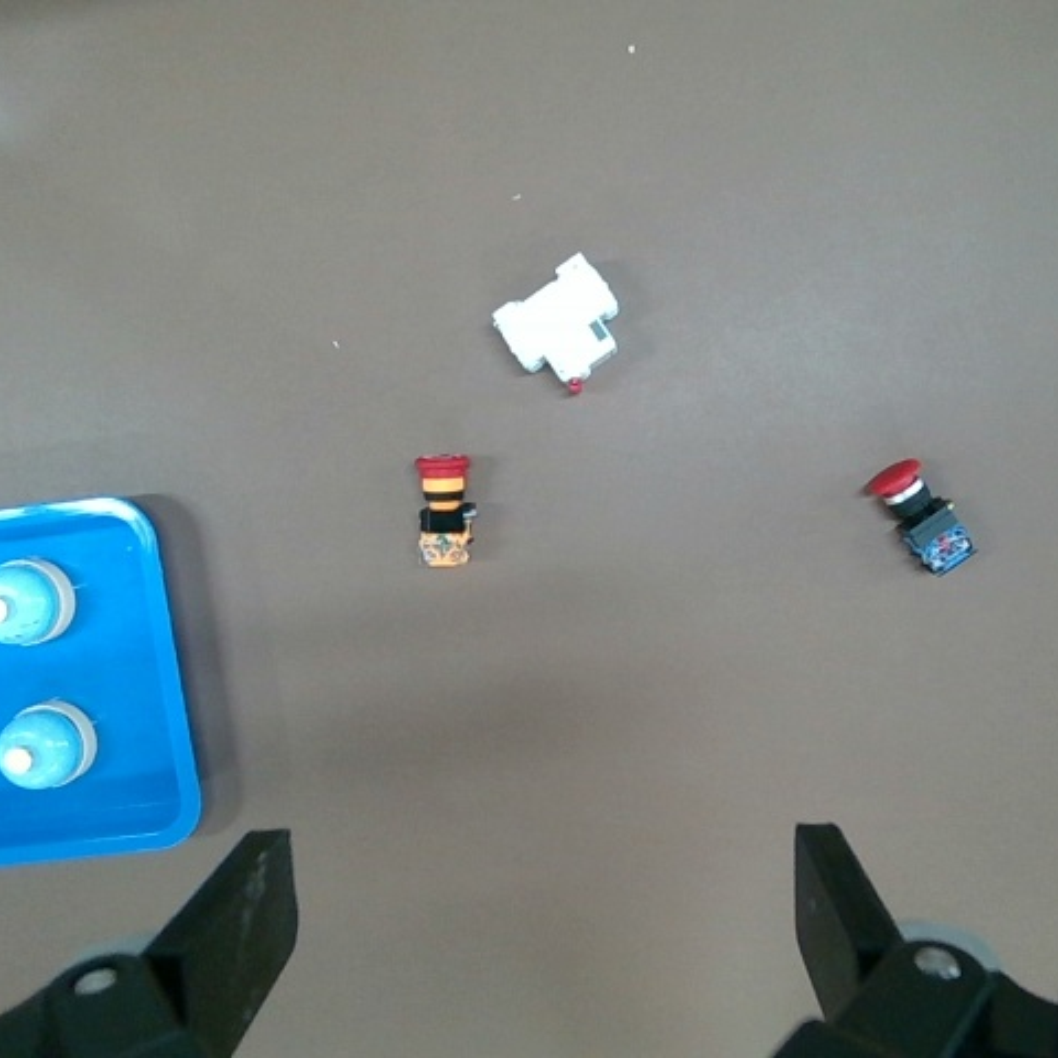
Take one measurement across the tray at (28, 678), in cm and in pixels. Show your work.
Real span ≈ 26.2 cm
Opposite edges: (10, 510), (48, 860)
Apparent span = √((48 - 10)² + (860 - 510)²) = 352 px
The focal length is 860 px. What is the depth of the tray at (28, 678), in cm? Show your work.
Depth = focal length · real span / apparent span = 860 · 26.2 / 352 = 64.0 cm
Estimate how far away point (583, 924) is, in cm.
65.1
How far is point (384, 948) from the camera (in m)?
0.660
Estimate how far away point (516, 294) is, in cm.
60.8
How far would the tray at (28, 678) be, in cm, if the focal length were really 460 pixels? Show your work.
Depth = focal length · real span / apparent span = 460 · 26.2 / 352 = 34.2 cm
